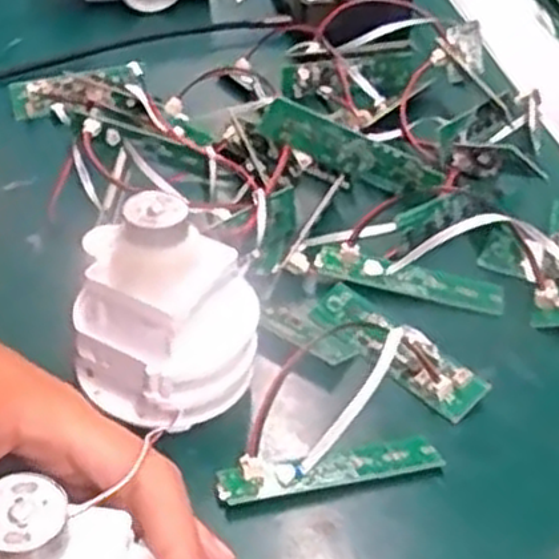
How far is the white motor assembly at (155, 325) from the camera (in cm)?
35.6
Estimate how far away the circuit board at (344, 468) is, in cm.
34.7
